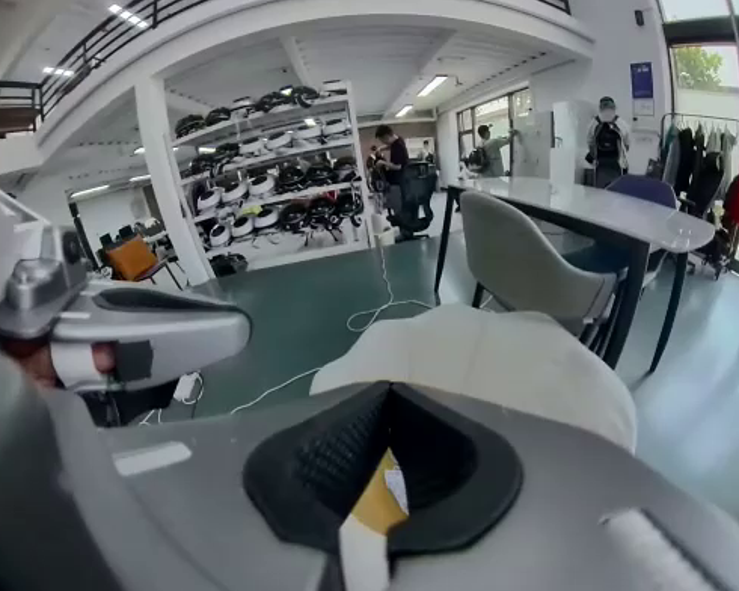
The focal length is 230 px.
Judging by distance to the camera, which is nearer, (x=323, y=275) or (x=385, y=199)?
(x=323, y=275)

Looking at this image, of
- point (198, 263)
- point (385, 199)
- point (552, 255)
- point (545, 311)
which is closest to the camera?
point (552, 255)

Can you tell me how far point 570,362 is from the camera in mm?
378

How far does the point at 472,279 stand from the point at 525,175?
2.877 m

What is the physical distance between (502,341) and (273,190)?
2.387 metres

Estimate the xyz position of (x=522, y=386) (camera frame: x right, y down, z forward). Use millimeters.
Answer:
(348, 220, 448)

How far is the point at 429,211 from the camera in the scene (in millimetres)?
2598

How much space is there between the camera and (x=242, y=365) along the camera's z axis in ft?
4.045

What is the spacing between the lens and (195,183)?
7.007ft

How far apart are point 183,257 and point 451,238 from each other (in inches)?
121.16

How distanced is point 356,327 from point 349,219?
1.357 meters

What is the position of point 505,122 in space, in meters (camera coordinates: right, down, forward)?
(2.867, -3.663, 3.541)

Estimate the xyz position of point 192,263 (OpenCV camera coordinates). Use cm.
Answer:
(-204.5, -32.8, 228.8)

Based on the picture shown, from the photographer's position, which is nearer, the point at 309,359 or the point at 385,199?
the point at 309,359

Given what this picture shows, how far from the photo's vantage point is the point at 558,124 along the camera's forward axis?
1.960m

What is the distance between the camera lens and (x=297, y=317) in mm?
1562

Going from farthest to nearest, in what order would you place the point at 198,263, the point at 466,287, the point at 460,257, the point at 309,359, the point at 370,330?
1. the point at 198,263
2. the point at 460,257
3. the point at 466,287
4. the point at 309,359
5. the point at 370,330

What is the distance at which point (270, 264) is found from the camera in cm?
271.4

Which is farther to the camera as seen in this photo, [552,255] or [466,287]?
[466,287]

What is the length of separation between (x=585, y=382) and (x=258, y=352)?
58.17 inches

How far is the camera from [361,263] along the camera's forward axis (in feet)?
7.098

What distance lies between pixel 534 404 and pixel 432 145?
279.92 inches

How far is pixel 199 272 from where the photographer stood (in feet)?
7.724
